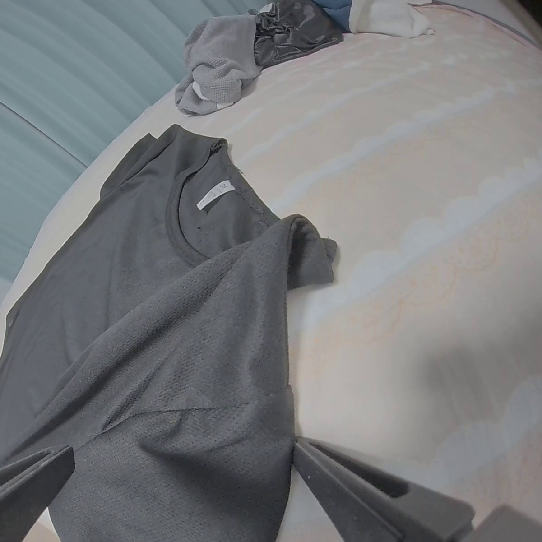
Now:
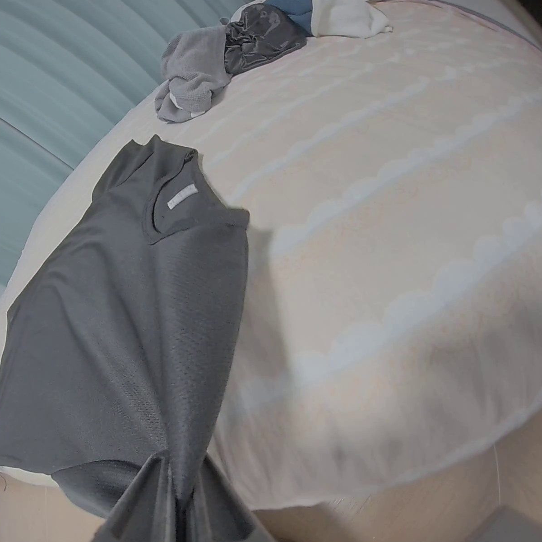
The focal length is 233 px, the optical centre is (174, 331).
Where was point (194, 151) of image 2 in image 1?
[222, 141]
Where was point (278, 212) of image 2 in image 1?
[353, 227]
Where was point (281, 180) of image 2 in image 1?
[350, 183]
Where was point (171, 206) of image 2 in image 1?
[201, 205]
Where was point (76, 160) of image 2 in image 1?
[89, 158]
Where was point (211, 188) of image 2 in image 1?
[251, 186]
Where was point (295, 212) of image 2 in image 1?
[378, 229]
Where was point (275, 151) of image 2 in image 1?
[335, 146]
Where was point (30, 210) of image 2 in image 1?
[41, 207]
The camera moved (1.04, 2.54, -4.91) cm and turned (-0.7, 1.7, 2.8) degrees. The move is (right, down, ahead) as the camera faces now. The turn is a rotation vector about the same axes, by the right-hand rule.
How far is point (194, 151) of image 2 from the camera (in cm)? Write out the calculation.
In image 1: (222, 141)
Lens distortion: too large to triangulate
Depth ≈ 23.8 cm
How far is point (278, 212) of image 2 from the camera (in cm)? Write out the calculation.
In image 1: (353, 227)
Lens distortion: too large to triangulate
Depth ≈ 14.1 cm
